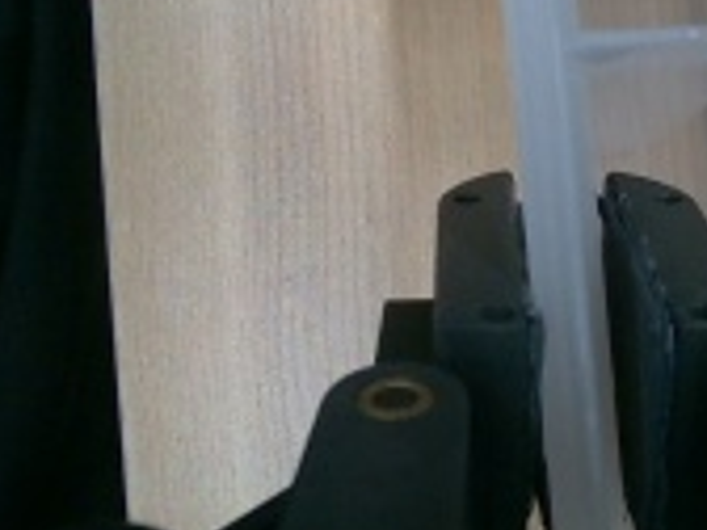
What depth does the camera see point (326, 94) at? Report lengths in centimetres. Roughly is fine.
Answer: about 18 cm
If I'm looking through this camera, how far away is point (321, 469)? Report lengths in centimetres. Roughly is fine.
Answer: about 6 cm
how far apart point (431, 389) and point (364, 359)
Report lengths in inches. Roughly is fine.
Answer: about 4 in
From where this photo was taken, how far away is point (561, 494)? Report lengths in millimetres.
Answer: about 71 mm
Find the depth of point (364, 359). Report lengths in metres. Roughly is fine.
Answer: about 0.18 m
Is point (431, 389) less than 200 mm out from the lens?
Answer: yep
